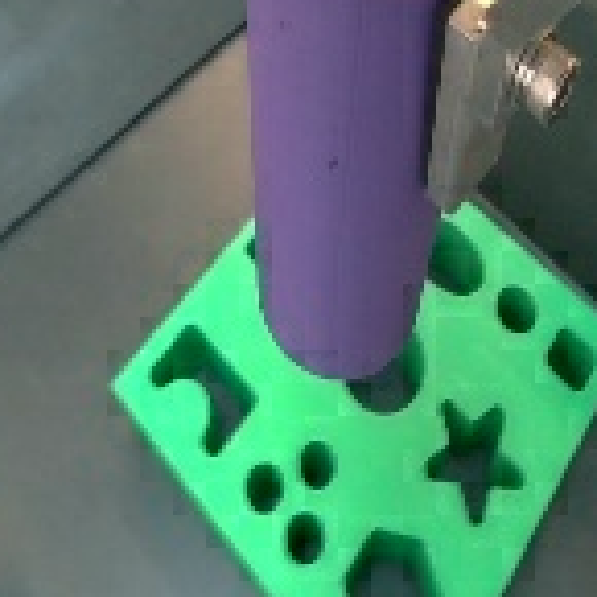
Prompt: Checking: how far is pixel (512,578) from my camera right now? Report lengths in mm.
Response: 394

Prompt: Tell me the distance from the camera to the green board at (306,500). Report lengths in mm.
Response: 368

